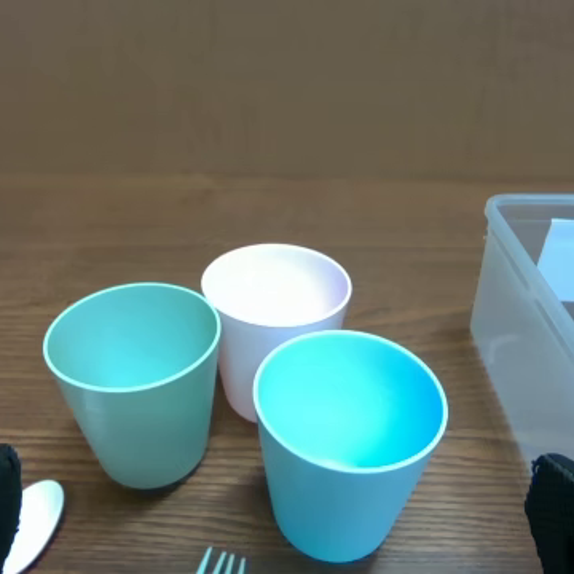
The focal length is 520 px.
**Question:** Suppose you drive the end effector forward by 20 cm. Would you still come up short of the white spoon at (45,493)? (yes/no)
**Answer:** No.

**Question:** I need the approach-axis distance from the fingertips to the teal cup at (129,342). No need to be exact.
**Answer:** Approximately 17 cm.

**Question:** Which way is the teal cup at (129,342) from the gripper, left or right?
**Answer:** Left.

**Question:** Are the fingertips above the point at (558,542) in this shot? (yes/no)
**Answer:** Yes.

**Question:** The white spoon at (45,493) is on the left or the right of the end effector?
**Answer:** Left.

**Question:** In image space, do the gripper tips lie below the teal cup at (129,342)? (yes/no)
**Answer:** Yes.

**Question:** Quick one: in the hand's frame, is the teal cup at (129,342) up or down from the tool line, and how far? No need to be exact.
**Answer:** Down: 8 cm.

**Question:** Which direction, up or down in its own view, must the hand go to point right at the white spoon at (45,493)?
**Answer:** Down.

